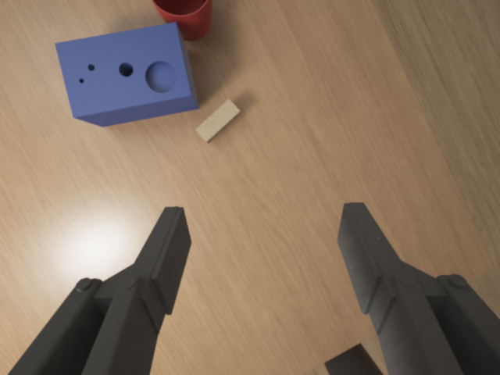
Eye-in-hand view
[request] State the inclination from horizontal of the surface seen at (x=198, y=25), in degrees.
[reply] 85
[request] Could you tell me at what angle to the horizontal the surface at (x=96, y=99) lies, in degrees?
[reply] 0
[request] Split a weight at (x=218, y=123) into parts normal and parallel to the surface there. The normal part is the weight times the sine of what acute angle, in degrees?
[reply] 89
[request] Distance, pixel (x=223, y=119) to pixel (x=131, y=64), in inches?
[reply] 5
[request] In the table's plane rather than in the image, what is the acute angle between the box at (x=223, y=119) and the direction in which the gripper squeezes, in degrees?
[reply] 41
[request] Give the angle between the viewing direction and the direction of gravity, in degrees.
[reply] 5
